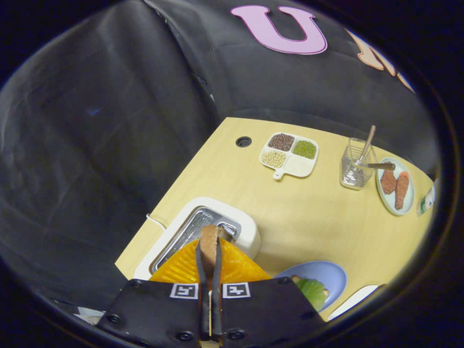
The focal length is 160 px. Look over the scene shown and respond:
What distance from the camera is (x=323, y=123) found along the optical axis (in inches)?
22.41

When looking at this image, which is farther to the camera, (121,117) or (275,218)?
(121,117)

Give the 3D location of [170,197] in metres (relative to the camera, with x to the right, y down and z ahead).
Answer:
(-0.187, 0.082, 0.454)

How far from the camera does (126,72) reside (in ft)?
1.263

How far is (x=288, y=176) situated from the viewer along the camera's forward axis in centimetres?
39.9

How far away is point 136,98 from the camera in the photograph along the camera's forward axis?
0.473 m

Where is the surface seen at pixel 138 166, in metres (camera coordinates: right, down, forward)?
(-0.373, -0.038, 0.558)

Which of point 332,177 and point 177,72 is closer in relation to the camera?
point 332,177

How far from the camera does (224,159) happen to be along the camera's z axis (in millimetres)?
503

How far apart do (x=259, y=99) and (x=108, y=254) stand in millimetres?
1035

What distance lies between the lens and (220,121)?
2.611 feet

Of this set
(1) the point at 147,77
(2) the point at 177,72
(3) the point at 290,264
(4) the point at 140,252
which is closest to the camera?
(3) the point at 290,264

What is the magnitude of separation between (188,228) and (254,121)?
1.770 ft

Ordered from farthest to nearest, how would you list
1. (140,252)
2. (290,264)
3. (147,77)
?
(147,77)
(140,252)
(290,264)

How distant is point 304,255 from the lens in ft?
0.871

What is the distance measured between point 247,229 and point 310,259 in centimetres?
20.8

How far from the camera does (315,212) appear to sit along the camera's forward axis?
1.050 feet

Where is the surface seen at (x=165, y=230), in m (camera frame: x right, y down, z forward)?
(-0.099, 0.101, 0.212)

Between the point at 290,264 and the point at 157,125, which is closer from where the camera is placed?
the point at 290,264

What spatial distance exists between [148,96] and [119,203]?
516 mm

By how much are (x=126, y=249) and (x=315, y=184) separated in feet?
1.893

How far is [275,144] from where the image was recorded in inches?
18.15

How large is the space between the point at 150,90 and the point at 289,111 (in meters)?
0.593
